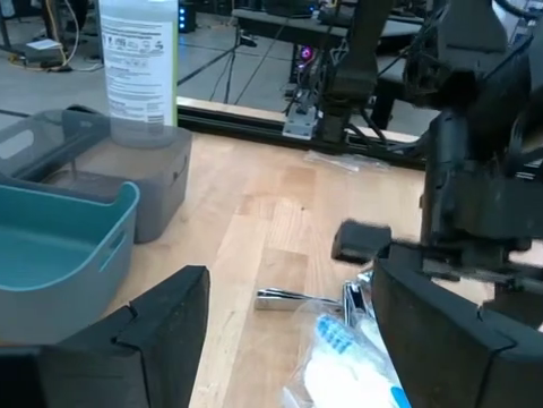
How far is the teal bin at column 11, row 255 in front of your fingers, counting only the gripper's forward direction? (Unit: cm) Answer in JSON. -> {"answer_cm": 21.0}
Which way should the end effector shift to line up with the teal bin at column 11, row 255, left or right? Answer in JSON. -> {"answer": "left"}
